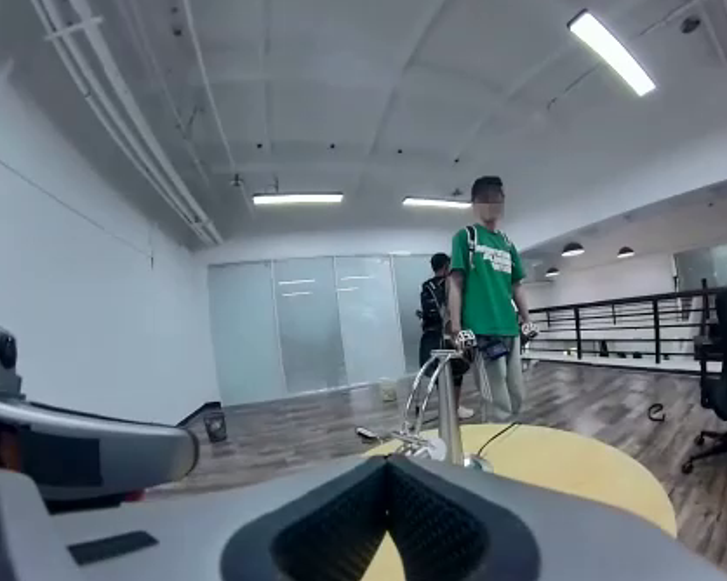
The lamp seen at (449, 411) has a depth from the camera of 0.39m.
The picture puts the spot at (141, 268) at a depth of 2.63m.
Subtracting the depth of the spot at (626, 360) from that of the spot at (282, 357) gives 1.74m.
The range from the camera to the spot at (559, 141) is 3.18m.
Taking depth into account, the lamp seen at (449, 411) and the spot at (263, 220) are 4.91m apart.
